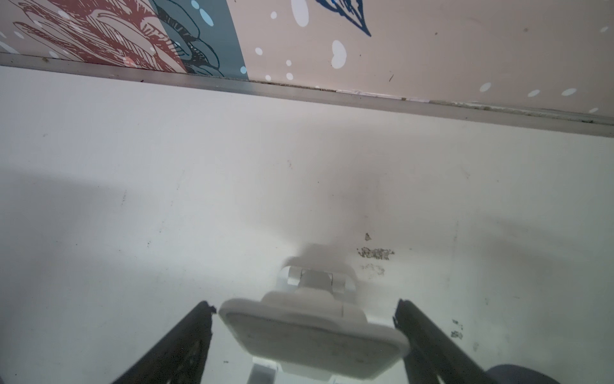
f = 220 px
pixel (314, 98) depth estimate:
0.256 metres.
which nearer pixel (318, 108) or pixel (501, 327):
Pixel (501, 327).
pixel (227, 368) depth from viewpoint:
0.171 metres.
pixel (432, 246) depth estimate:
0.191 metres.
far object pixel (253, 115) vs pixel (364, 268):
Pixel (253, 115).
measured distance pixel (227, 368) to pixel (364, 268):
0.134 metres.
